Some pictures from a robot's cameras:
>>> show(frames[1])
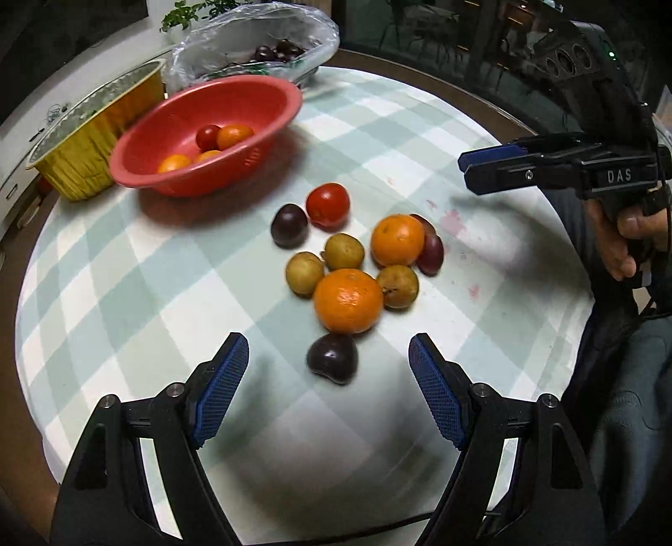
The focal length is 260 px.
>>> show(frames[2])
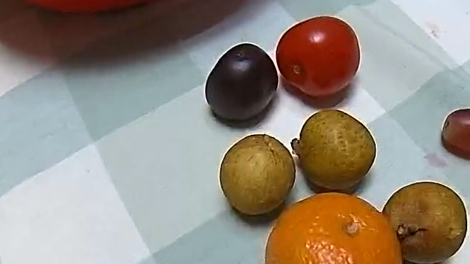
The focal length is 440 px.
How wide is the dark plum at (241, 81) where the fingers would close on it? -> 1.2 inches
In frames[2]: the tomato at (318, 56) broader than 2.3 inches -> no
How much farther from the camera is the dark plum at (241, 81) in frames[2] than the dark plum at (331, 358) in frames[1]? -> 1.1 inches
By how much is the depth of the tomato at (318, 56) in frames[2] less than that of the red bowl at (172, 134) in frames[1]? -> 3.0 inches
